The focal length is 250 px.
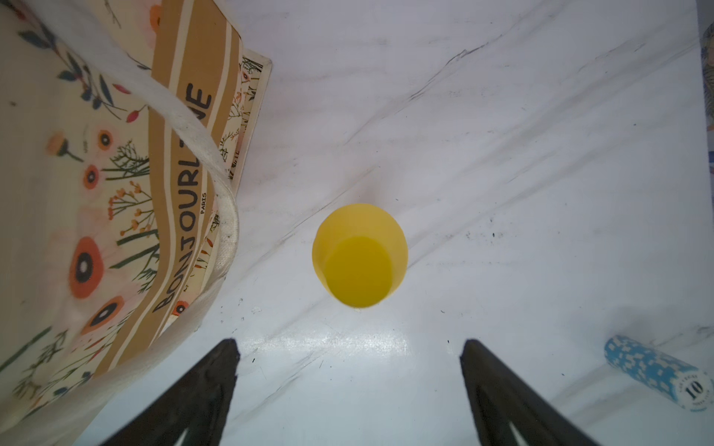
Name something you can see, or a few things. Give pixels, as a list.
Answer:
- yellow cap [359,254]

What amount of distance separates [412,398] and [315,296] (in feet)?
0.581

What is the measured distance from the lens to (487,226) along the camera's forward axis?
1.065 ft

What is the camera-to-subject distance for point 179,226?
0.213 meters

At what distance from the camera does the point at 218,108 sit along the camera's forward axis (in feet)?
0.823

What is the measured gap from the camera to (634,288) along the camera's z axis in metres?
0.312

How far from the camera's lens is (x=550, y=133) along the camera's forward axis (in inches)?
12.71

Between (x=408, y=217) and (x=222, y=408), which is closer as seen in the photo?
(x=222, y=408)

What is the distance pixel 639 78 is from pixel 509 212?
0.228m

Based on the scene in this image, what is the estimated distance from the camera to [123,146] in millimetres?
144

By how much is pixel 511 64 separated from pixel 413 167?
0.591ft

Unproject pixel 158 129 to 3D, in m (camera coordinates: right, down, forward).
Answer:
(-0.129, -0.053, 0.169)

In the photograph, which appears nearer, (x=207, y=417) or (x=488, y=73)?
(x=207, y=417)

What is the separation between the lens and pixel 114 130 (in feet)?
0.448

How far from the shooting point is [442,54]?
1.094ft

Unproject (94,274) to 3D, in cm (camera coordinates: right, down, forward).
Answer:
(-14.0, 3.1, 13.7)

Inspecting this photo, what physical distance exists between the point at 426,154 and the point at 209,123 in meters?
0.255
